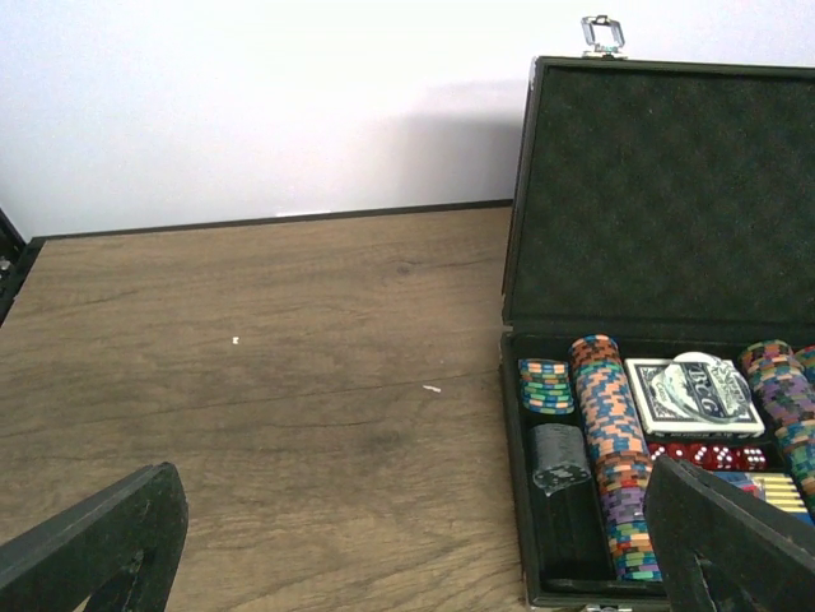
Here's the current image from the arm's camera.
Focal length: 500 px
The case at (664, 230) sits 14.4 inches from the gripper's fingertips.
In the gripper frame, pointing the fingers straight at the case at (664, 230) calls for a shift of 7.7 inches right and 1.4 inches down.
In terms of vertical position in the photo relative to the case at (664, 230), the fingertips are further down.
